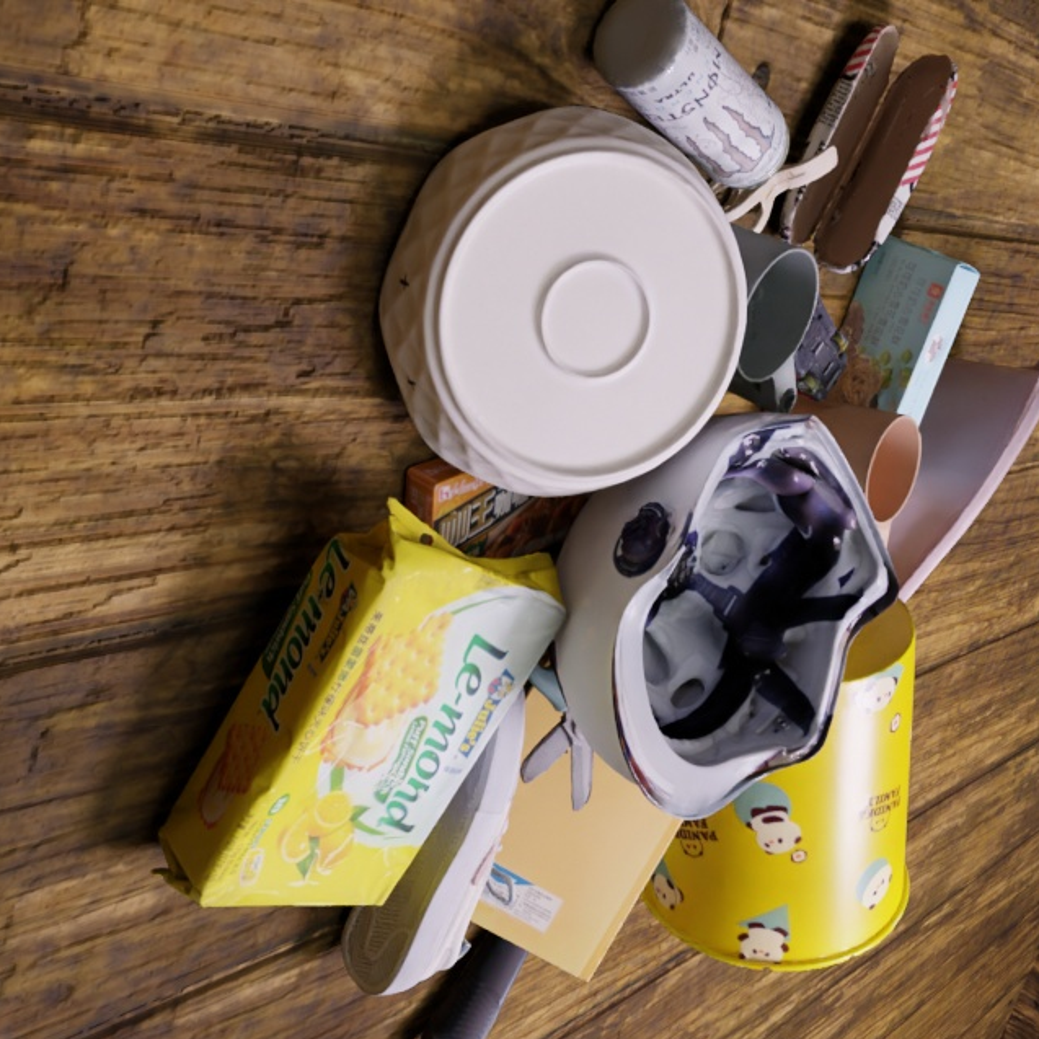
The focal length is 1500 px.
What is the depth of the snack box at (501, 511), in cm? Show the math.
Edge pixels: (401, 493), (565, 535)
True size across the view: about 10.2 cm
Apparent size = sqrt((565 - 401)^2 + (535 - 493)^2) = 169 px
Distance = focal length * true size / apparent size = 1500 * 10.2 / 169 = 90.5 cm
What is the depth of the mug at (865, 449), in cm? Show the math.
Edge pixels: (794, 407), (888, 539)
True size across the view: about 12.4 cm
Apparent size = sqrt((888 - 794)^2 + (539 - 407)^2) = 162 px
Distance = focal length * true size / apparent size = 1500 * 12.4 / 162 = 114.8 cm
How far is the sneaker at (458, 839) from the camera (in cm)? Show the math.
Edge pixels: (525, 734), (346, 971)
True size across the view: about 19.1 cm
Apparent size = sqrt((525 - 346)^2 + (971 - 734)^2) = 297 px
Distance = focal length * true size / apparent size = 1500 * 19.1 / 297 = 96.5 cm
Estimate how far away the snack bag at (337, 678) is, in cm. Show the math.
Edge pixels: (427, 524), (199, 905)
True size across the view: about 24.5 cm
Apparent size = sqrt((427 - 199)^2 + (905 - 524)^2) = 444 px
Distance = focal length * true size / apparent size = 1500 * 24.5 / 444 = 82.8 cm
